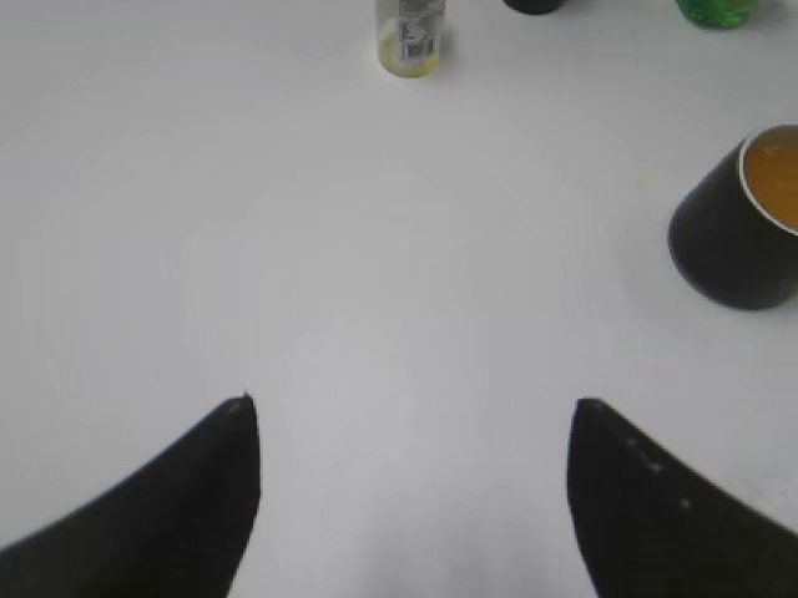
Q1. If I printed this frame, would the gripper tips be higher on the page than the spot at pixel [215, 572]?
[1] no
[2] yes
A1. 2

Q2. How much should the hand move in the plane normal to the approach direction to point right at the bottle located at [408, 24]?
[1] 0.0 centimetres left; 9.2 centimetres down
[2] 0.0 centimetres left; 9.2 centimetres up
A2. 2

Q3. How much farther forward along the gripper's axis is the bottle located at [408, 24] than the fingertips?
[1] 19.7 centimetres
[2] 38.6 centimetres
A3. 2

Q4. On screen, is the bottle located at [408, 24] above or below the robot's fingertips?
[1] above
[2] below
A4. 1

